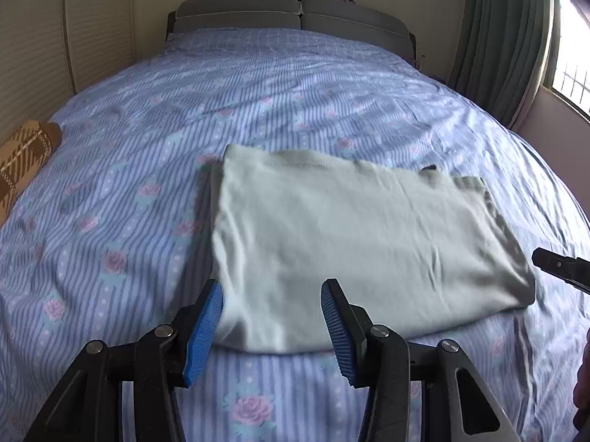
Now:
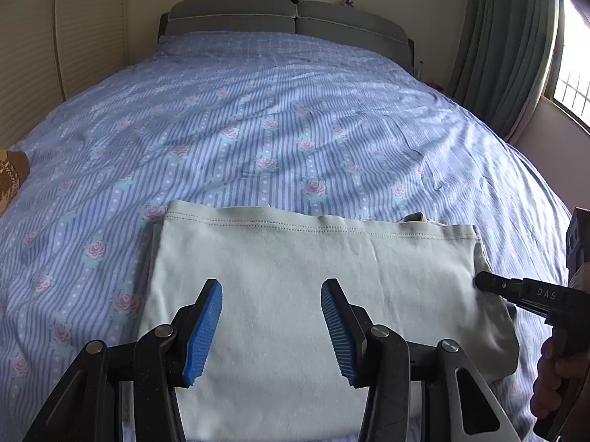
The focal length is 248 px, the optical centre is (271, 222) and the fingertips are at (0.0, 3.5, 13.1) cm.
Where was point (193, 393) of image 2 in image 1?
[264, 297]
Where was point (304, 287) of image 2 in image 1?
[351, 209]
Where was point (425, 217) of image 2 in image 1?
[439, 169]
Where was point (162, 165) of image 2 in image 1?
[210, 123]
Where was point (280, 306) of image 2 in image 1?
[336, 220]
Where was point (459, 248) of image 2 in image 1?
[470, 193]
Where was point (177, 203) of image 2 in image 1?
[235, 146]
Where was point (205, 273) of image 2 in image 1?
[268, 195]
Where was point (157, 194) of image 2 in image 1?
[208, 145]
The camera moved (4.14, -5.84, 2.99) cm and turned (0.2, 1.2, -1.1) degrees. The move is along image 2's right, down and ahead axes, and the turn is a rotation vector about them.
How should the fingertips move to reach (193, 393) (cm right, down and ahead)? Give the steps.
Match in image 1: (264, 297)
Lens distortion: too large to triangulate
Depth ≈ 12.4 cm
Right of the camera ≈ -5.0 cm
Down from the camera ≈ 10.9 cm
Offset = (right, down, depth) - fingertips = (-5.0, 10.9, 12.4) - (0.0, 3.5, 13.1) = (-5.0, 7.4, -0.7) cm
Between the fingers? no
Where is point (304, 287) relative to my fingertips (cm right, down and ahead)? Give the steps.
Match in image 1: (351, 209)
Lens distortion: small
Corrected for the turn = (351, 209) rotated by (-0.2, -1.2, 1.1) degrees = (346, 211)
Parallax in y = 211 - 287 = -76 px
Pixels from centre = 211 - 222 = -11 px
Depth = (focal length · move down - pixels from centre · move ahead) / parallax = (248 · (-5.84) - (-11) · 2.99) / (-76) = (-1448.32 - (-32.89)) / (-76) = -1415.43 / (-76) = 18.6 cm
Right of the camera ≈ 2.6 cm
Down from the camera ≈ 5.1 cm
Offset = (right, down, depth) - fingertips = (2.6, 5.1, 18.6) - (0.0, 3.5, 13.1) = (2.6, 1.6, 5.5) cm
Between the fingers? no
